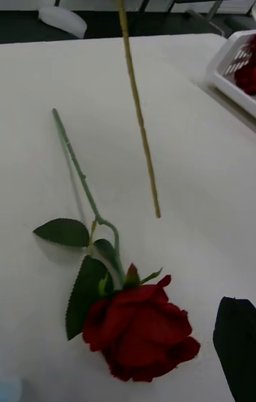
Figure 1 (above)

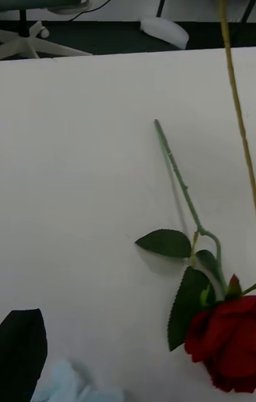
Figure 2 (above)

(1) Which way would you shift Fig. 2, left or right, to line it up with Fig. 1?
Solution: left
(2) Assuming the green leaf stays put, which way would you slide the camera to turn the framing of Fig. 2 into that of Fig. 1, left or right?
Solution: right
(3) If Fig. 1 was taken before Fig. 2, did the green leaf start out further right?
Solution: no
